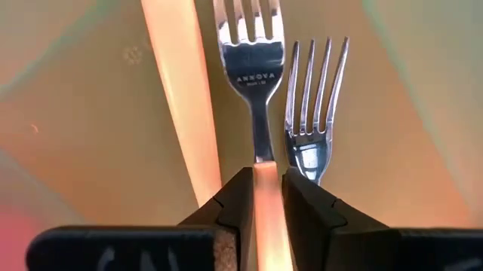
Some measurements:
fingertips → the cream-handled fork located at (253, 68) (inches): 1.9
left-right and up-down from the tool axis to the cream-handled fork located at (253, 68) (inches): left: 0.3, then up: 1.9
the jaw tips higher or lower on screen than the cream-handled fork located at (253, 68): lower
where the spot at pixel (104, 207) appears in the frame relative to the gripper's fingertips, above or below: below
